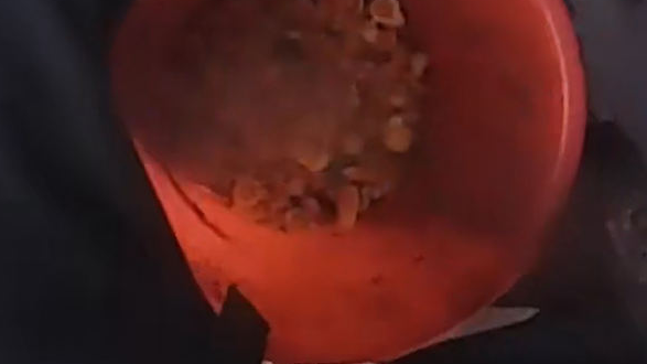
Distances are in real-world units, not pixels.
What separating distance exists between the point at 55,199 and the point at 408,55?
1.552 feet

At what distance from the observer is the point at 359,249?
0.738 m

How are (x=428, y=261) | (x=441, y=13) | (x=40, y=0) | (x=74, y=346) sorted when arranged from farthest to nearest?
1. (x=441, y=13)
2. (x=428, y=261)
3. (x=74, y=346)
4. (x=40, y=0)

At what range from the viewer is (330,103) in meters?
0.790

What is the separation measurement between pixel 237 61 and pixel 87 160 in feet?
1.333

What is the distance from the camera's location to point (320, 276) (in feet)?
2.268

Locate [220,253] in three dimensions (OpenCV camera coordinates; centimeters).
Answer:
(-7.8, 5.4, 68.3)

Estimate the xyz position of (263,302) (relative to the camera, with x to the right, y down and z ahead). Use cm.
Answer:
(-4.2, 8.6, 63.8)

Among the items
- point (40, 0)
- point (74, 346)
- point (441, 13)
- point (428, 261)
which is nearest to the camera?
point (40, 0)

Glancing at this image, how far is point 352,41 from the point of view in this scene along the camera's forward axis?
2.569ft

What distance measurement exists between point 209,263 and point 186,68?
19.1 centimetres

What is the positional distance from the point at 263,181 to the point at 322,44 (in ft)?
0.434

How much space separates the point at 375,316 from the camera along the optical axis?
0.624m

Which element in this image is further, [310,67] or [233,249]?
[310,67]

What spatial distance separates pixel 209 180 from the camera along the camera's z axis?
2.533 ft

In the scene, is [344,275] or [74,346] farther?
[344,275]

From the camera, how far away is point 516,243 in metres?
0.614

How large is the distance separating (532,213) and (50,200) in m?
0.351

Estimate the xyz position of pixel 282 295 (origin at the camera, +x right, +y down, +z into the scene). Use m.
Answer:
(-0.030, 0.082, 0.651)

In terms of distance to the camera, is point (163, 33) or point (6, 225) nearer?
point (6, 225)

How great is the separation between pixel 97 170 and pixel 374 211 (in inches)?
17.86

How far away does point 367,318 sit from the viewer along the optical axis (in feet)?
2.039

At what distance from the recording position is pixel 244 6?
756 millimetres
